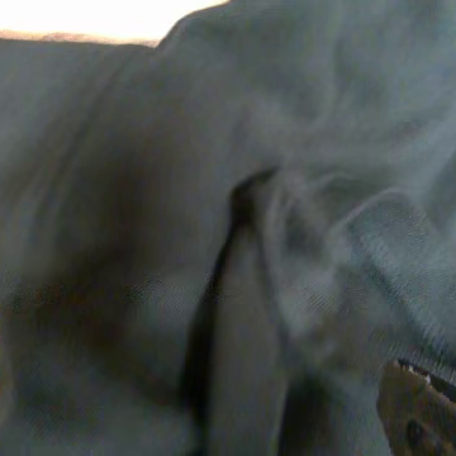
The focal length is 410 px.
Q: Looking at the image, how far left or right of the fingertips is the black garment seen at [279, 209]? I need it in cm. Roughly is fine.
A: 3 right
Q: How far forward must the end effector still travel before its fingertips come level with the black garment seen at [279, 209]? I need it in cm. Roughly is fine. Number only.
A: 6
